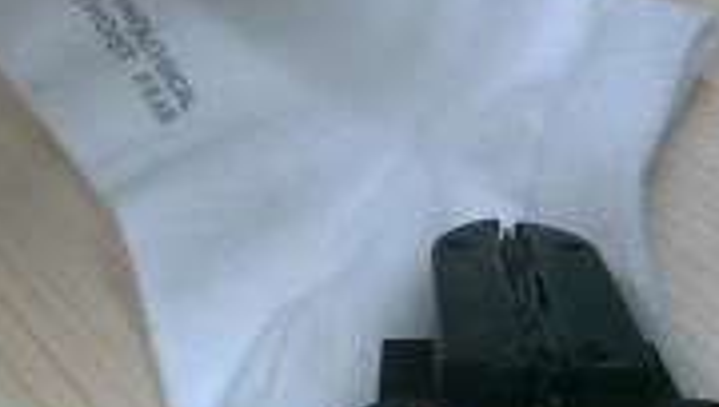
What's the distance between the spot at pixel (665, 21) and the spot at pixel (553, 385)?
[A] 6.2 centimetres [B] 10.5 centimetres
A
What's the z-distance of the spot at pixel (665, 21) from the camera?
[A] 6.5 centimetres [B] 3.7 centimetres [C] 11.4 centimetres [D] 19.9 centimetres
C
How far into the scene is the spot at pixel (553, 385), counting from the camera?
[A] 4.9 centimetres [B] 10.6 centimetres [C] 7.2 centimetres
C
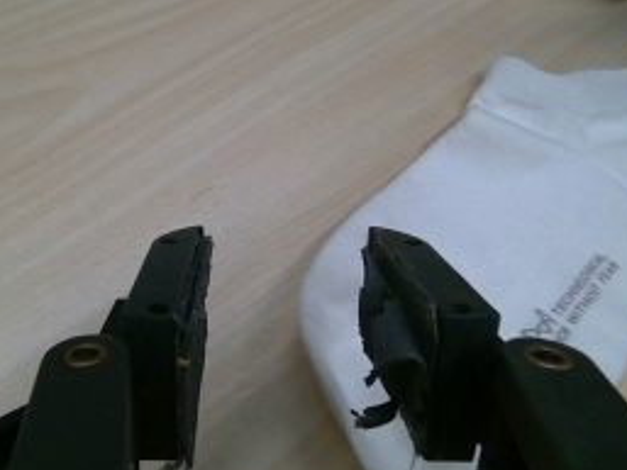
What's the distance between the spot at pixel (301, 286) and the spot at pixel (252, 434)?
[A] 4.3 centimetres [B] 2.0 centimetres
A
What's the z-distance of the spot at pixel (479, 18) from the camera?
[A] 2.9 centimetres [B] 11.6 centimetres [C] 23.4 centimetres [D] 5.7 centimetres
C
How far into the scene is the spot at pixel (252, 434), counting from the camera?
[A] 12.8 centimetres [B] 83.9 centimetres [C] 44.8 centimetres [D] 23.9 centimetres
A
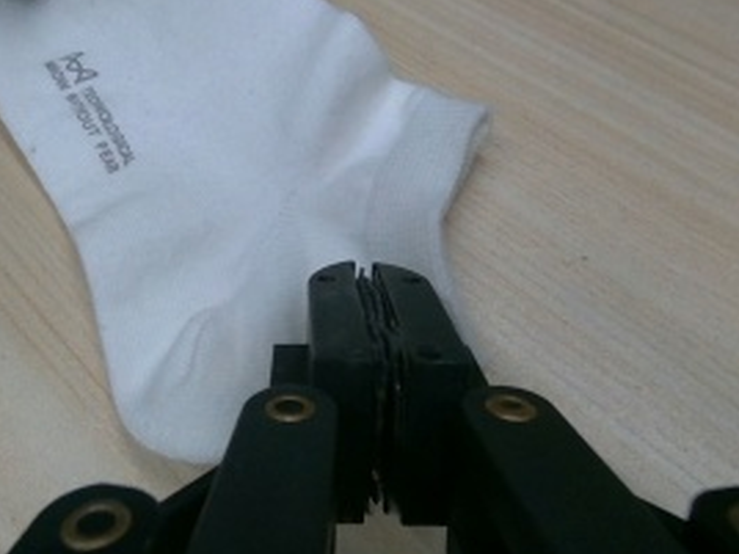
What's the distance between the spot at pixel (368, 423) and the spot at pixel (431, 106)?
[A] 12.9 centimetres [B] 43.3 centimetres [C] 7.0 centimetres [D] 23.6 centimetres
C
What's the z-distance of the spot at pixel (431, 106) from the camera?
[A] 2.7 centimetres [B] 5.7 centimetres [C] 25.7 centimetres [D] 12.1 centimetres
D
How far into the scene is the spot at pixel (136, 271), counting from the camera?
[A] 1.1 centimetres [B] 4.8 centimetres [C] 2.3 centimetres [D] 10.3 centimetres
D
